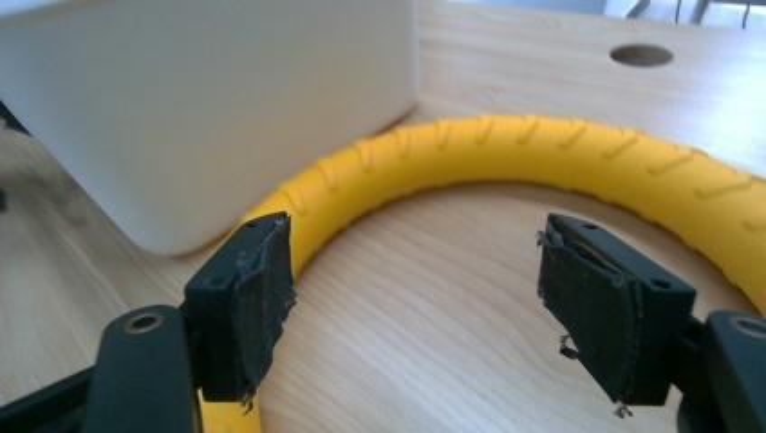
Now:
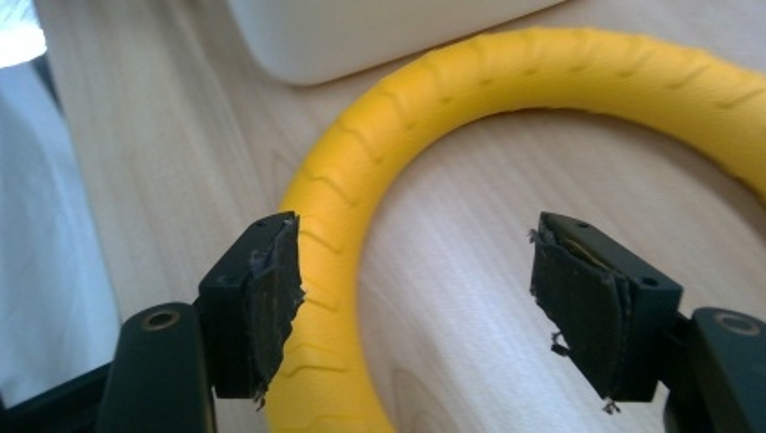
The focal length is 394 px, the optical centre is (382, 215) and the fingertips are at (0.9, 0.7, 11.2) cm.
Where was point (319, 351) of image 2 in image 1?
out of view
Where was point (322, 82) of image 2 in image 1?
[200, 245]
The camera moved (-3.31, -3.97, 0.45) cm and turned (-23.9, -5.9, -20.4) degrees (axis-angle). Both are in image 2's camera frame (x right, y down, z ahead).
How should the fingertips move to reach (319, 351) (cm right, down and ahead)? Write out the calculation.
Same point in image 1: out of view, so can't triangulate
Estimated depth ≈ 14.3 cm
Right of the camera = (x − centre x) × depth ÷ focal length = (319 − 382) × 14.3 ÷ 394 = -2.3 cm
Down from the camera = (y − centre y) × depth ÷ focal length = (351 − 215) × 14.3 ÷ 394 = 4.9 cm
From the fingertips = (right, down, depth) − fingertips = (-2.3, 4.9, 14.3) − (0.9, 0.7, 11.2) = (-3.2, 4.2, 3.1) cm
Is that point where the fingertips would close? no
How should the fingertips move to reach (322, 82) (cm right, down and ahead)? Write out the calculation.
Same point in image 1: (200, 245)
Lens distortion: small
Without the rotation = (200, 245) rotated by (23.9, 5.9, 20.4) degrees = (264, 17)
Shift in y = 17 − 82 = -65 px
Pixels from centre = 17 − 215 = -198 px
Depth = (focal length × move down − pixels from centre × move ahead) ÷ shift = (394 × (-3.97) − (-198) × 0.45) ÷ (-65) = (-1564.18 − (-89.1)) ÷ (-65) = -1475.08 ÷ (-65) = 22.7 cm
Right of the camera = (x − centre x) × depth ÷ focal length = (322 − 382) × 22.7 ÷ 394 = -3.5 cm
Down from the camera = (y − centre y) × depth ÷ focal length = (82 − 215) × 22.7 ÷ 394 = -7.7 cm
From the fingertips = (right, down, depth) − fingertips = (-3.5, -7.7, 22.7) − (0.9, 0.7, 11.2) = (-4.4, -8.4, 11.5) cm
Is that point where the fingertips would close? no
